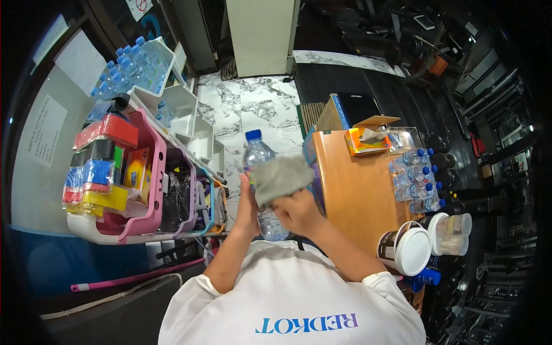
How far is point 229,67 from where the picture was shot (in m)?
1.711

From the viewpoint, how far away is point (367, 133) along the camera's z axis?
629mm

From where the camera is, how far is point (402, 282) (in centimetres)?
59.9

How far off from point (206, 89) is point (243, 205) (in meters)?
1.862

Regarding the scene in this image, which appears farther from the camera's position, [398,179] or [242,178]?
[398,179]

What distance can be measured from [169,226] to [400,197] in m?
1.045

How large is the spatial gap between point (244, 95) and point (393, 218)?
1.674 meters

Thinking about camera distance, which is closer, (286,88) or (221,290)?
(221,290)

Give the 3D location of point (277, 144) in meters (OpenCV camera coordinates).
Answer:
(0.027, -0.331, 1.581)

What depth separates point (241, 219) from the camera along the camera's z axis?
33.2 centimetres

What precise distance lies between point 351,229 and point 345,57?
233.5cm

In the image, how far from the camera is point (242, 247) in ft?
1.119

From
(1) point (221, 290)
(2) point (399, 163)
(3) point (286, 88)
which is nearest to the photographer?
(1) point (221, 290)

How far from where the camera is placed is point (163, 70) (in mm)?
501

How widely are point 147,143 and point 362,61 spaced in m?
2.570

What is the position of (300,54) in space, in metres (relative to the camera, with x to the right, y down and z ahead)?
(0.346, -1.661, 1.854)

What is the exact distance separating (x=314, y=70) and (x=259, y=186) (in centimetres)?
199.8

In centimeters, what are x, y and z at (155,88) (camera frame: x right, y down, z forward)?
(-43.3, -33.8, 46.7)

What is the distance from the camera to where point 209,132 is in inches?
44.19

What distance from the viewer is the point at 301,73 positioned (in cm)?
174.3

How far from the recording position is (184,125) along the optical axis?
33.19 inches

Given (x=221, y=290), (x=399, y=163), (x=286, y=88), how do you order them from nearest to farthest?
(x=221, y=290) < (x=399, y=163) < (x=286, y=88)

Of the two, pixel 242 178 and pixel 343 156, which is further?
pixel 343 156
